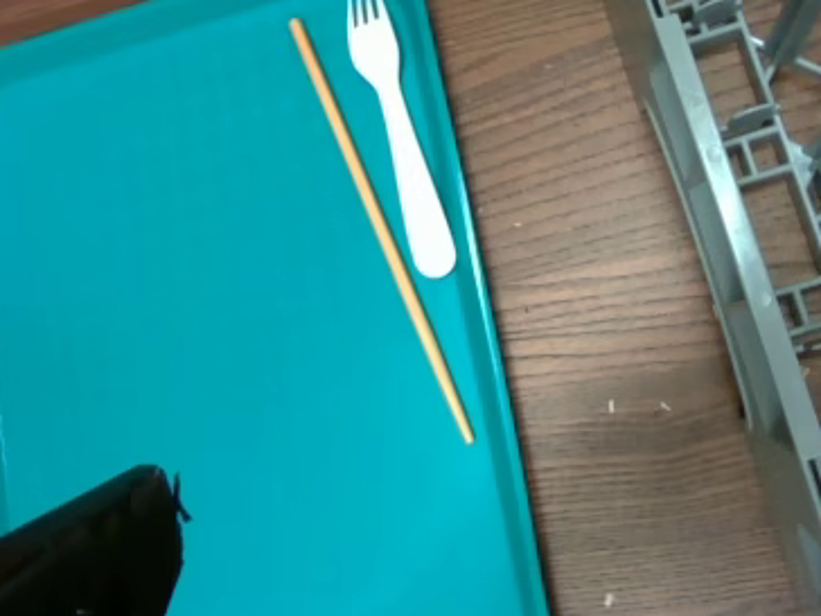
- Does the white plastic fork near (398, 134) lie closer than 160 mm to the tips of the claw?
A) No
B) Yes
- A) No
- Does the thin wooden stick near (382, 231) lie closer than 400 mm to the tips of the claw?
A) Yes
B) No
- A) Yes
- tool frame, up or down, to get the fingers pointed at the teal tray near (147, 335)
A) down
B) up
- A) down
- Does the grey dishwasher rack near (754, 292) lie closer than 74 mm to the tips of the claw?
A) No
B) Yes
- A) No
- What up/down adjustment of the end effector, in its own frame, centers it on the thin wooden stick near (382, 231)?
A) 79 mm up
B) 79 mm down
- B) 79 mm down
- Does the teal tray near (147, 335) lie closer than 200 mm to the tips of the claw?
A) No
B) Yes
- A) No
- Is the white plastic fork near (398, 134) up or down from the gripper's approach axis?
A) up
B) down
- B) down
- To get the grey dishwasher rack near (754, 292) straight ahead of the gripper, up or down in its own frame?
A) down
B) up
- A) down
